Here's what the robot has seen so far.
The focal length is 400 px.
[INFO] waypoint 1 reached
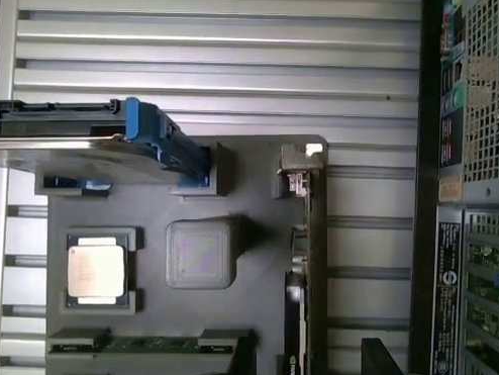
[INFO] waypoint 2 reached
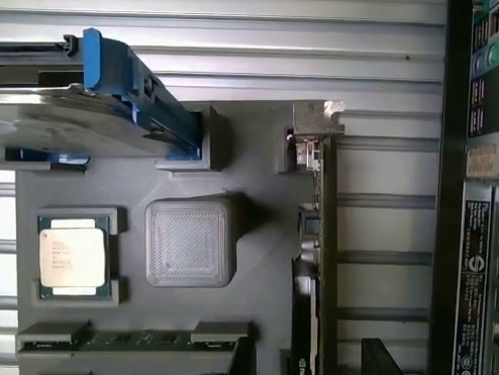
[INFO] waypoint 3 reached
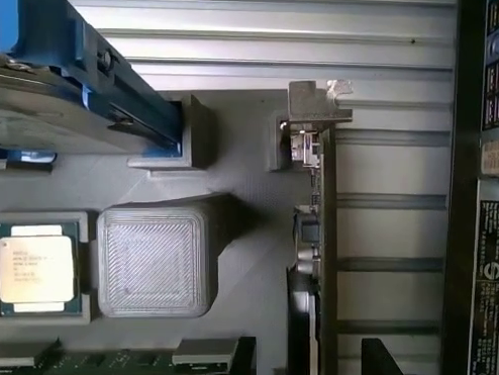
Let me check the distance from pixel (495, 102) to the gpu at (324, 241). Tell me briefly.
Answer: Roughly 12.8 cm.
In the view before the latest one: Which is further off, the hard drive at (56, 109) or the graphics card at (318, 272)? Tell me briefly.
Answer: I think the graphics card.
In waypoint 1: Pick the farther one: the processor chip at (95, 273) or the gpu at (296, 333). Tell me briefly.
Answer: The processor chip, it's more distant.
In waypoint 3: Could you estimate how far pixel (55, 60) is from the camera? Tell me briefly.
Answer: Around 8.7 cm.
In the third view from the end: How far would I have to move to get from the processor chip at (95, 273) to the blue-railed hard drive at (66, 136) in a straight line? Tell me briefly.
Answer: That's roughly 15.8 cm.
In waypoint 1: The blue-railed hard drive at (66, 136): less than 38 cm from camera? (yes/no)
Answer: Yes
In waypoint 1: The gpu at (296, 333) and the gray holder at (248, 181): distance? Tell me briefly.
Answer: Somewhere around 12.2 cm.
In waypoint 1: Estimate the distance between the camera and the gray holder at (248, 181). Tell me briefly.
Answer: Roughly 30.4 cm from the viewpoint.
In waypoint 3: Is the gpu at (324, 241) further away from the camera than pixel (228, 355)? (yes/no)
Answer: No
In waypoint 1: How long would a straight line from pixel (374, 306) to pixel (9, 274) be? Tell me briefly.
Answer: Straight line: 28.5 cm.
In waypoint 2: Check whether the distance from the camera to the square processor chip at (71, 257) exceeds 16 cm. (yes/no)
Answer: Yes
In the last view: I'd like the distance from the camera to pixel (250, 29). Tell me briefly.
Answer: Estimated at 23.9 cm.
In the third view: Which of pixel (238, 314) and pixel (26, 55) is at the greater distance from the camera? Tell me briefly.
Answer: Pixel (238, 314) is deeper.
